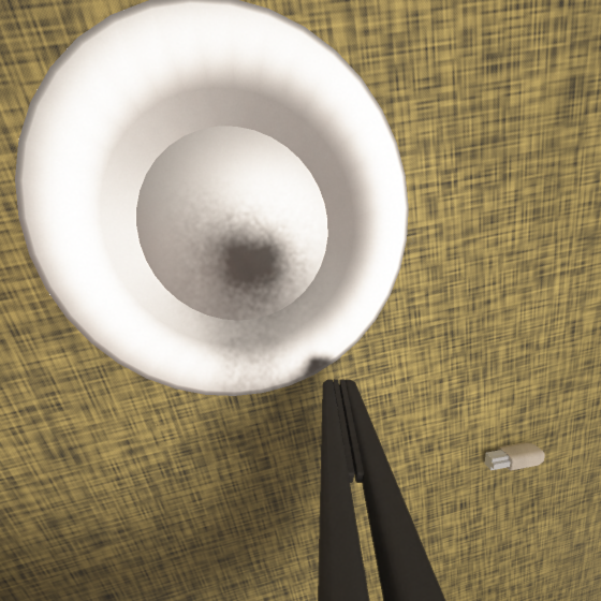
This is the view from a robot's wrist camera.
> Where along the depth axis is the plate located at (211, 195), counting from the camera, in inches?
Around 5.5 in.
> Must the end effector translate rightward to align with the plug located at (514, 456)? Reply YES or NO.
YES.
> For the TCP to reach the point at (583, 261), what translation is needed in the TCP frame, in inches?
Right: 7.7 in / up: 1.0 in / forward: 3.7 in.
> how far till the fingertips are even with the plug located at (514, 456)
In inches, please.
Around 1.3 in.
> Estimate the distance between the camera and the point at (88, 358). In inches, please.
Around 6.1 in.
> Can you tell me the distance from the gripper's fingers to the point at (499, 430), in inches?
Around 7.7 in.
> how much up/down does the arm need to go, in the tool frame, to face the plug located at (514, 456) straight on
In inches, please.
Down: 4.8 in.
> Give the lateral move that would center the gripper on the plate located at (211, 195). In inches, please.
Left: 2.7 in.
